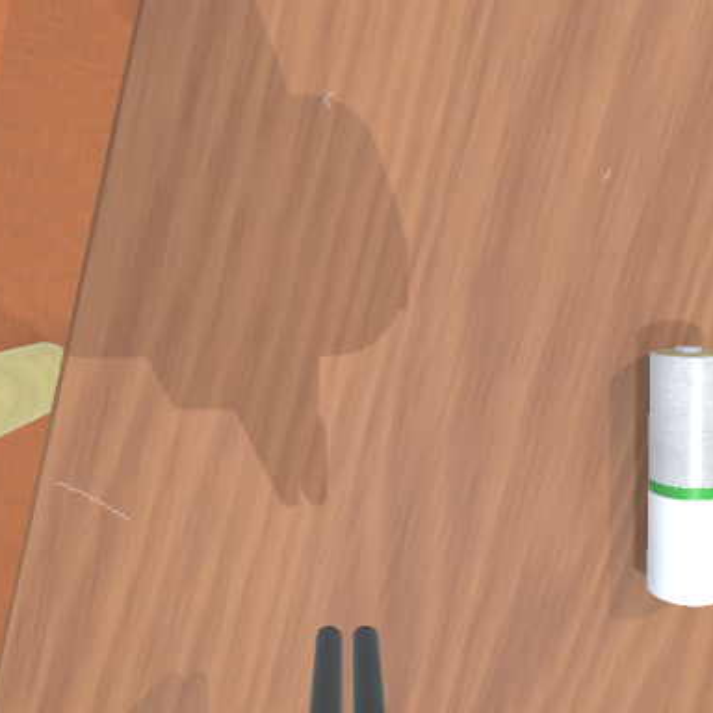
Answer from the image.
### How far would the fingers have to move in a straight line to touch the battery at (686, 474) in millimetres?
roughly 101 mm

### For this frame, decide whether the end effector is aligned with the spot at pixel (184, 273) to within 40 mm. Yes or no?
no

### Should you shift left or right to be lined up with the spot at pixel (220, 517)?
left

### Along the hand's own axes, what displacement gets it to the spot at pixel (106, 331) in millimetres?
63 mm left; 63 mm up; 60 mm forward

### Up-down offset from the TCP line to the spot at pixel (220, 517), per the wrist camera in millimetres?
12 mm up

